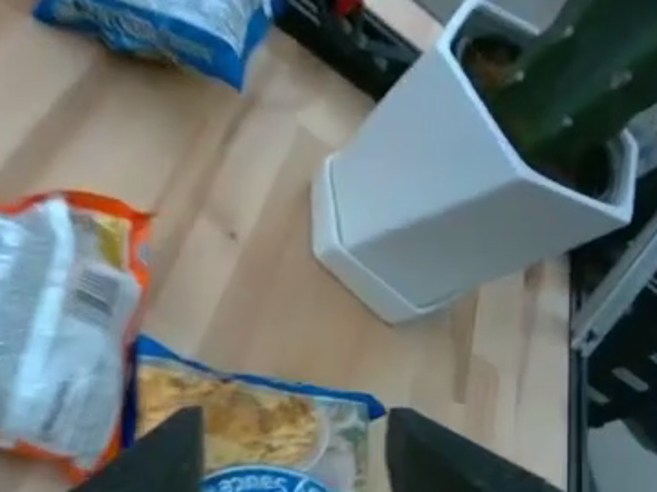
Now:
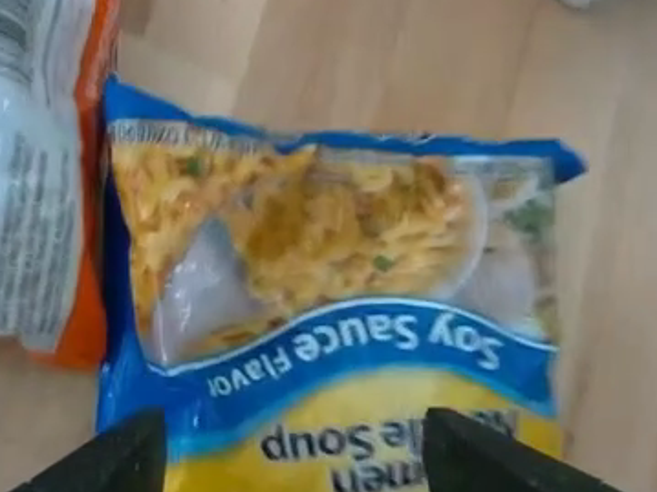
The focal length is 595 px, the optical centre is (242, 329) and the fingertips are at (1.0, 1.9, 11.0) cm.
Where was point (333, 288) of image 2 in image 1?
[243, 457]
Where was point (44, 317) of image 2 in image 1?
[93, 448]
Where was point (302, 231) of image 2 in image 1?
[229, 424]
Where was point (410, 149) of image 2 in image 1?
[290, 389]
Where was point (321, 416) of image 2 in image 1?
out of view
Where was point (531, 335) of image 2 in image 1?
out of view
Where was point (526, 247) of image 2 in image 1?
[350, 450]
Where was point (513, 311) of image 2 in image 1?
[341, 485]
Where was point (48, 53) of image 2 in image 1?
[116, 320]
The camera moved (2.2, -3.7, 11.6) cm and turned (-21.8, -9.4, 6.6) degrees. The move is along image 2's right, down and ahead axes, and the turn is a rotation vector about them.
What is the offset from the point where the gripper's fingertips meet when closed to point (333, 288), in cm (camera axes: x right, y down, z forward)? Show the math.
Match in image 1: (243, 457)
Lens distortion: small
Corrected for the turn = (243, 457) rotated by (21.8, 9.4, -6.6) degrees = (344, 221)
Shift in y = 221 - 288 = -67 px
Pixels from centre = 221 - 329 = -108 px
Depth = (focal length * move down - pixels from centre * move ahead) / shift = (595 * (-3.7) - (-108) * 11.6) / (-67) = (-2201.5 - (-1252.8)) / (-67) = -948.7 / (-67) = 14.2 cm
Right of the camera = (x - centre x) * depth / focal length = (333 - 242) * 14.2 / 595 = 2.2 cm
Down from the camera = (y - centre y) * depth / focal length = (288 - 329) * 14.2 / 595 = -1.0 cm
From the fingertips = (right, down, depth) - fingertips = (2.2, -1.0, 14.2) - (1.0, 1.9, 11.0) = (1.2, -2.9, 3.2) cm
Is that point where the fingertips would close? no
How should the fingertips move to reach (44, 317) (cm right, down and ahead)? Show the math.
Match in image 1: (93, 448)
Lens distortion: small
Corrected for the turn = (93, 448) rotated by (21.8, 9.4, -6.6) degrees = (196, 229)
Shift in x = 196 - 44 = 152 px
Pixels from centre = 196 - 242 = -46 px
Depth = (focal length * move right - pixels from centre * move ahead) / shift = (595 * 2.2 - (-46) * 11.6) / 152 = (1309 - (-533.6)) / 152 = 1842.6 / 152 = 12.1 cm
Right of the camera = (x - centre x) * depth / focal length = (44 - 242) * 12.1 / 595 = -4.0 cm
Down from the camera = (y - centre y) * depth / focal length = (317 - 329) * 12.1 / 595 = -0.2 cm
From the fingertips = (right, down, depth) - fingertips = (-4.0, -0.2, 12.1) - (1.0, 1.9, 11.0) = (-5.0, -2.1, 1.1) cm
Is that point where the fingertips would close? no
